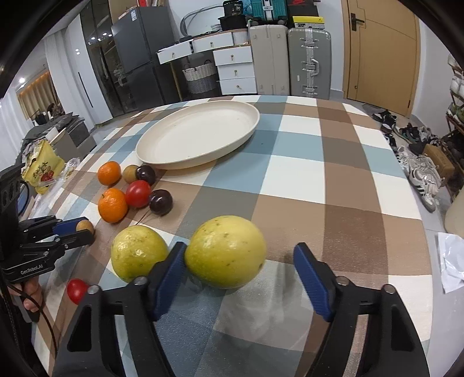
Distance of the plate from the lens, in cm?

29.6

From the camera's point of view, is the large green fruit seen at (x=226, y=250) or the red tomato seen at (x=139, y=190) farther away?

red tomato

I'd like to know the width of the large green fruit seen at (x=226, y=250). (Unit: cm)

5.1

